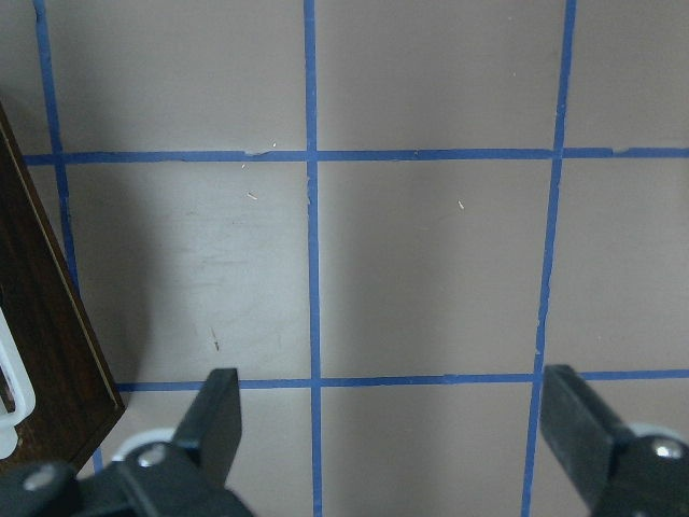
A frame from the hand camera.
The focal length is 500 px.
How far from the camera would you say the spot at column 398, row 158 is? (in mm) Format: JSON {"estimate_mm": 482}
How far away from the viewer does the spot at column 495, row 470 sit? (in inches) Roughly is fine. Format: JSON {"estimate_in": 22}
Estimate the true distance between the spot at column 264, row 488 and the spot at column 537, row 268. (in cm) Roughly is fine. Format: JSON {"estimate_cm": 38}
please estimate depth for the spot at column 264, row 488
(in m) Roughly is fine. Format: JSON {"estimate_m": 0.56}
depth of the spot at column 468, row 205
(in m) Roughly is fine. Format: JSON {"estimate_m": 0.49}
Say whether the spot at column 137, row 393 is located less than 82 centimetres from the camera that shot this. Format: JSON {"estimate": true}
